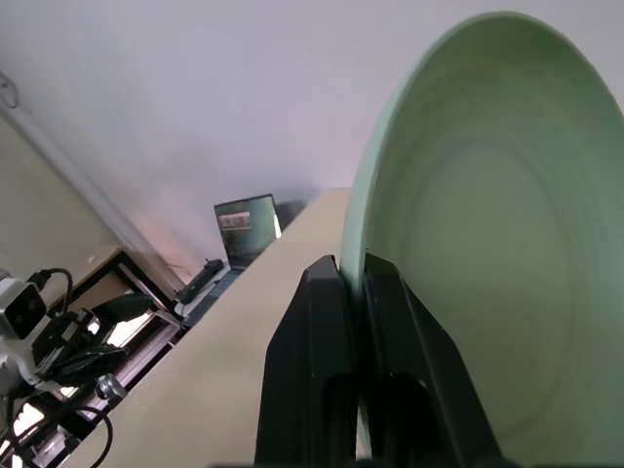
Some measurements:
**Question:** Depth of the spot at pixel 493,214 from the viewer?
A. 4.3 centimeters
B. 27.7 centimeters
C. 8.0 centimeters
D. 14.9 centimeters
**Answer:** D

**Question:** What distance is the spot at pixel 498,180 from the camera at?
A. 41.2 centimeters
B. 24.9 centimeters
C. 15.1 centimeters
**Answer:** C

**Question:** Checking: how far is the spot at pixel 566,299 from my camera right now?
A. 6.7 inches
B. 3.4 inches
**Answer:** A

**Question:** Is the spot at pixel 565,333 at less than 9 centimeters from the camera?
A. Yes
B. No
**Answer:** B

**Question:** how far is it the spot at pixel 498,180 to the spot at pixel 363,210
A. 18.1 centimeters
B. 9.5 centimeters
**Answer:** B

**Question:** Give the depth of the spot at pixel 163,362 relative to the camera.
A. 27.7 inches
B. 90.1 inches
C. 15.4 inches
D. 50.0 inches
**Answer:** A

